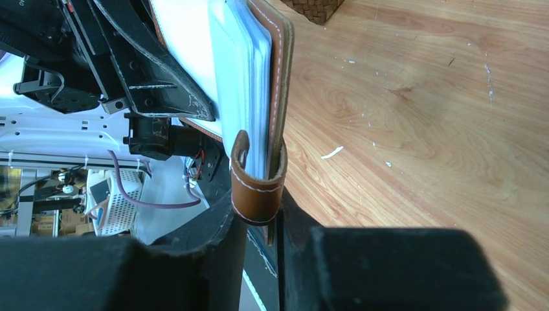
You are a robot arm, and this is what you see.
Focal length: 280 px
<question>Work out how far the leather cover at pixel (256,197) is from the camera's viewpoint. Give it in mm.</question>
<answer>approximately 91 millimeters</answer>
